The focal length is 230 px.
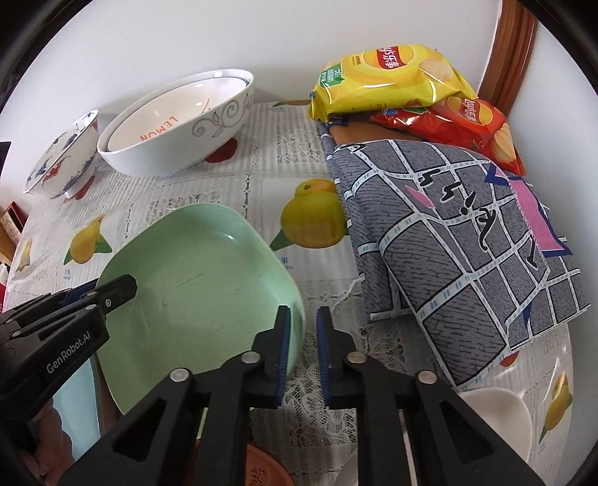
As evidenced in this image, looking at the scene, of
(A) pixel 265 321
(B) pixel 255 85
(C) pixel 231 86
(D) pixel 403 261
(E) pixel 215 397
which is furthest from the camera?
(B) pixel 255 85

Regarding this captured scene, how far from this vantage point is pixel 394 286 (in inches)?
5.04

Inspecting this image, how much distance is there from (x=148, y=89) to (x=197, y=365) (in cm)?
39.9

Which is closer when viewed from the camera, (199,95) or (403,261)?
(403,261)

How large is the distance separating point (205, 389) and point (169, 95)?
1.169 feet

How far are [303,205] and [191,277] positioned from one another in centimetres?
10.2

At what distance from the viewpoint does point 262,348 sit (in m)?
0.084

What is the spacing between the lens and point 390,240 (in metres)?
0.116

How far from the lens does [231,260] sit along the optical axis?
0.159 m

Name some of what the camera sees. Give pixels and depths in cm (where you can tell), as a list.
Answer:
- big bowl (175,126)
- folded cloth (464,239): 13.6 cm

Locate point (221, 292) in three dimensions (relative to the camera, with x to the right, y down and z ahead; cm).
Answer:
(-5.6, 2.6, 15.0)

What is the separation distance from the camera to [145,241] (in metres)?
0.144

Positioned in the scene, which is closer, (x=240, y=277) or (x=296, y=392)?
(x=296, y=392)

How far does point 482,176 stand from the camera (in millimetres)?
146

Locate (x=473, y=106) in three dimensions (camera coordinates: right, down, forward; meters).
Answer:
(0.219, -0.191, 0.188)

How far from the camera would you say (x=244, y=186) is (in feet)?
0.630

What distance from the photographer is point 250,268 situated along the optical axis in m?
0.155

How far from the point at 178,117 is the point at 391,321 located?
35.1 cm
